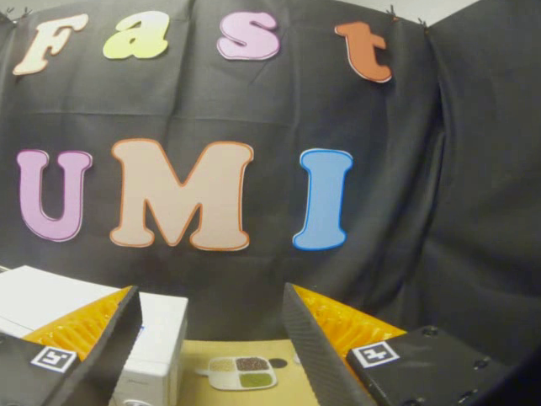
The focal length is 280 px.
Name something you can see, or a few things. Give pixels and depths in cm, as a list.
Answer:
- square marker tag (375, 353): 7.6 cm
- food tray (242, 372): 58.1 cm

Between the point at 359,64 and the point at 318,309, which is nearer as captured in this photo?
the point at 318,309

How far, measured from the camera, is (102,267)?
65.3cm

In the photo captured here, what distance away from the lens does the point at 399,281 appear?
86.9 centimetres

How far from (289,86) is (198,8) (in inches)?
17.88

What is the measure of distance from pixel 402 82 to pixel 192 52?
711 millimetres

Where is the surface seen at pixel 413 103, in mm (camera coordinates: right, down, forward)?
(512, -356, 775)

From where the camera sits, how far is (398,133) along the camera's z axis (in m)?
0.790

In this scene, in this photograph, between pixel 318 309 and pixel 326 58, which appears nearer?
pixel 318 309

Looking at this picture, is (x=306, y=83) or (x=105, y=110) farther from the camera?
(x=306, y=83)

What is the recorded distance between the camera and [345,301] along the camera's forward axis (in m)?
0.832

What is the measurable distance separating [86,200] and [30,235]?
0.885ft

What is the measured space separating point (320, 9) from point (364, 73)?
329 mm

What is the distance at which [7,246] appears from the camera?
578mm

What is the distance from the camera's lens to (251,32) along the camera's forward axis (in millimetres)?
698

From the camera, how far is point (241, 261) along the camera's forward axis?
73.5 cm

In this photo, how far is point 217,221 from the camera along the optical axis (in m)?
0.710

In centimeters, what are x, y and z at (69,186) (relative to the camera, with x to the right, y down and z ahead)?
(-57.2, -4.1, 61.8)
